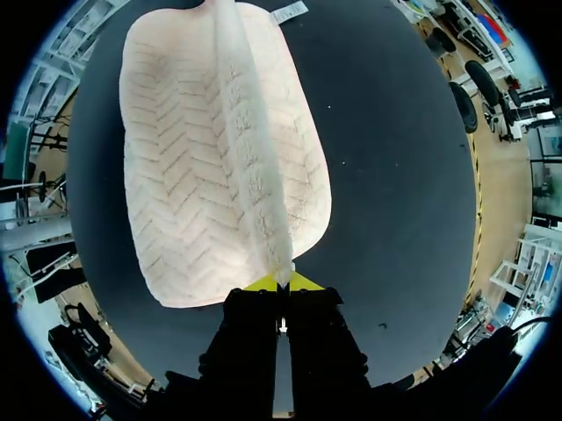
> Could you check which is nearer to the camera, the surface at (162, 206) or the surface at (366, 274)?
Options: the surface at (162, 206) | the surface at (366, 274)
the surface at (162, 206)
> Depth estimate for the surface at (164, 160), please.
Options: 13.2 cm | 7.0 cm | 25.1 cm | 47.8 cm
13.2 cm
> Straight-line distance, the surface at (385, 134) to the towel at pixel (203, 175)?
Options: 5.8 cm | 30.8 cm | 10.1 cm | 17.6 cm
17.6 cm
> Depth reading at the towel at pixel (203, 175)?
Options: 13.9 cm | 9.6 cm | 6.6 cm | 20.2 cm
13.9 cm
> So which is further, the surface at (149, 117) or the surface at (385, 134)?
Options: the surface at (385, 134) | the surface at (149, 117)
the surface at (385, 134)
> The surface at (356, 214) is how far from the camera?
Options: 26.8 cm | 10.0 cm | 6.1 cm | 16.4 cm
16.4 cm
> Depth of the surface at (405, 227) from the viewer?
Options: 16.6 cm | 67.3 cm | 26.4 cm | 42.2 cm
16.6 cm
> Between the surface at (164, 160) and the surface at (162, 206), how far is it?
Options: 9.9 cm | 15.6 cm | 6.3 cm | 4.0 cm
4.0 cm
